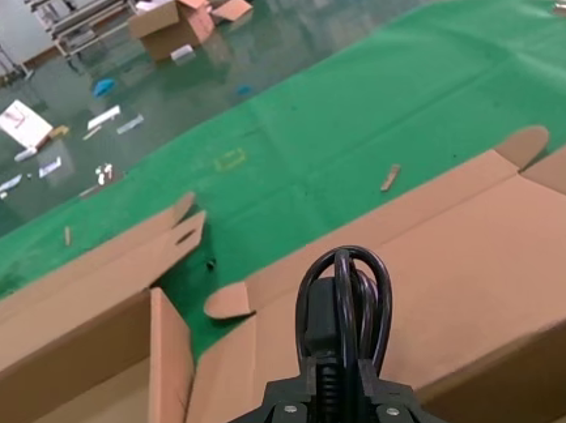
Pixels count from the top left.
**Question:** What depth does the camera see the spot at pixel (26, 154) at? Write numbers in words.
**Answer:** three hundred ninety-eight centimetres

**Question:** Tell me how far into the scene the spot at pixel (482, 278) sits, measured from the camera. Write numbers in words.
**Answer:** twenty-nine centimetres

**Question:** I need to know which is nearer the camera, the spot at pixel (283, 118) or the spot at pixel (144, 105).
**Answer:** the spot at pixel (283, 118)

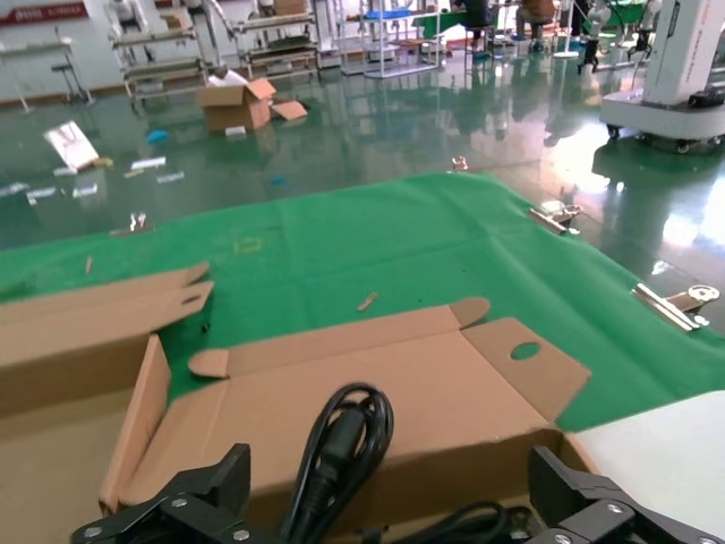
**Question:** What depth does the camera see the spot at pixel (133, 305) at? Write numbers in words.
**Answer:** fifty-three centimetres

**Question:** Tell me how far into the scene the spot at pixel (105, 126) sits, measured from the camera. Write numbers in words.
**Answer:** five hundred one centimetres

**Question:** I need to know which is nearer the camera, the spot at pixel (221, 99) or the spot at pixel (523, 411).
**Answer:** the spot at pixel (523, 411)

